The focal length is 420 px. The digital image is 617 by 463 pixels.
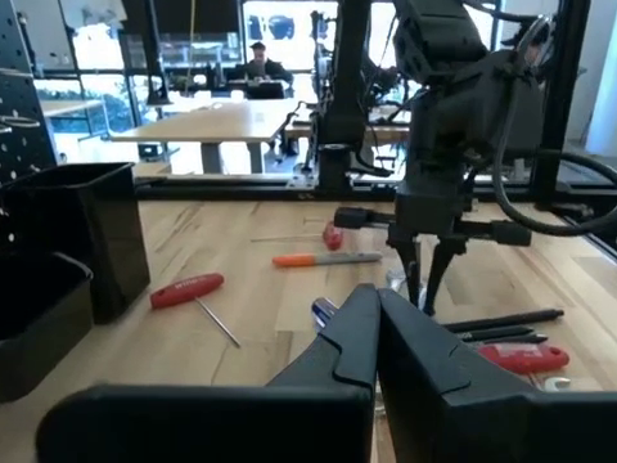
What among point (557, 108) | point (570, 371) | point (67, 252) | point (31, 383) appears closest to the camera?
point (31, 383)

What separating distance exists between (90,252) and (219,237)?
0.235m

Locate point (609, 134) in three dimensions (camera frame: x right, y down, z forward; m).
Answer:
(2.799, -0.904, 3.653)

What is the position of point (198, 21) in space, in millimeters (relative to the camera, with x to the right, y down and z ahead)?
(-990, -1907, 3848)

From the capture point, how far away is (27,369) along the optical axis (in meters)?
0.279

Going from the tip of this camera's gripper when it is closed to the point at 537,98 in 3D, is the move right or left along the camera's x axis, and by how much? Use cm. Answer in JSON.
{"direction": "right", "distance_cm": 16.9}

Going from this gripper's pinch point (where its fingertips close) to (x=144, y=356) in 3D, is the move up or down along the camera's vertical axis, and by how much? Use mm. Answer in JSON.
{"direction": "down", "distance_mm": 87}

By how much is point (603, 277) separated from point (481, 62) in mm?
313

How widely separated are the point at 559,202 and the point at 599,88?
13.301 ft

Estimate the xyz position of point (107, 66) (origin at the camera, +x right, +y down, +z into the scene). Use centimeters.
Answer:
(-193.6, -159.7, 415.4)

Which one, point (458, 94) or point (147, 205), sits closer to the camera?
point (458, 94)

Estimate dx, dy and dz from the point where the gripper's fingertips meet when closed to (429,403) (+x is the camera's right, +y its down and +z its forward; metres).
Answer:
(0.001, 0.006, -0.047)

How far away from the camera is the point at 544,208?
0.687 m

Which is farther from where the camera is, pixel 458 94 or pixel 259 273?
pixel 259 273

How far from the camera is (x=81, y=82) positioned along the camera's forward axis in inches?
164.12

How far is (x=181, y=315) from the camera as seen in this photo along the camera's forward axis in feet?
1.398

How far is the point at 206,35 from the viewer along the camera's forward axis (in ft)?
12.746

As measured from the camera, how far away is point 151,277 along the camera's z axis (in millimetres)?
514

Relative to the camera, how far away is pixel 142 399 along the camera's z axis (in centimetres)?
3.6

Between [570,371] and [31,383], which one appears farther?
[570,371]

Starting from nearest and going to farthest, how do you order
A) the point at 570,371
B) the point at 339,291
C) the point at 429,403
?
1. the point at 429,403
2. the point at 570,371
3. the point at 339,291

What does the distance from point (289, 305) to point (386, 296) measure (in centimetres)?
35.1

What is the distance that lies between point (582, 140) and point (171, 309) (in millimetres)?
4653

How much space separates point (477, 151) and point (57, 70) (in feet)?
15.736

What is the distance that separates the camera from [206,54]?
3943 millimetres

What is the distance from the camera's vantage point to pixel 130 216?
44.5cm

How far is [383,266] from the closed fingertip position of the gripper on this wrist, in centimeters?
41.6
